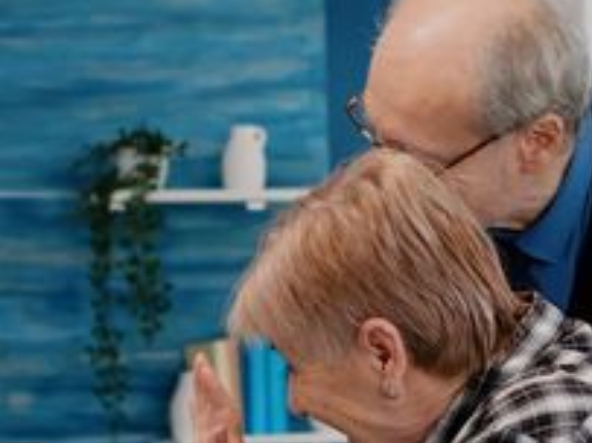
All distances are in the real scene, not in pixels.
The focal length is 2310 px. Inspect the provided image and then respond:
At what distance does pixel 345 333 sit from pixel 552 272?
73 centimetres

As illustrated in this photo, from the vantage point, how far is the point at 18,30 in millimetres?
5405

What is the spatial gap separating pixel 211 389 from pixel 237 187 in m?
3.30

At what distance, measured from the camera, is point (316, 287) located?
71.1 inches

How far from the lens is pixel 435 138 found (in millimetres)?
2316

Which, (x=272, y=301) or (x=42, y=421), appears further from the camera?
(x=42, y=421)

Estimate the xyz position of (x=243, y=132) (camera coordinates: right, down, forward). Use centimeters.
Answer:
(-12, -21, 541)

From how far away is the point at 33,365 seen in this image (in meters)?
5.37

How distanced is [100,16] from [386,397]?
373 centimetres

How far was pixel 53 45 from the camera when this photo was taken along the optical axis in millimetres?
5425

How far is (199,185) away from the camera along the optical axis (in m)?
5.49

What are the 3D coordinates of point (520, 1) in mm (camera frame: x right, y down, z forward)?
(227, -223, 2360)

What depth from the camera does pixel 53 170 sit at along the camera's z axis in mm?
5411

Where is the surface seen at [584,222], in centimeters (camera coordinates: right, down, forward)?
(31, 0, 249)

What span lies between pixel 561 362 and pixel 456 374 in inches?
3.4

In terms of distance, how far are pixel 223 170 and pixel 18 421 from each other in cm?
76

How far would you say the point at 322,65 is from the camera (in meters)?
5.62

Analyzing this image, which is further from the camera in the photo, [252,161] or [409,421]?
[252,161]

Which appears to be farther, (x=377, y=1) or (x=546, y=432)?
(x=377, y=1)

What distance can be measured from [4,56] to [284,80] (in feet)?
2.21

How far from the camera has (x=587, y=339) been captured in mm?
1831
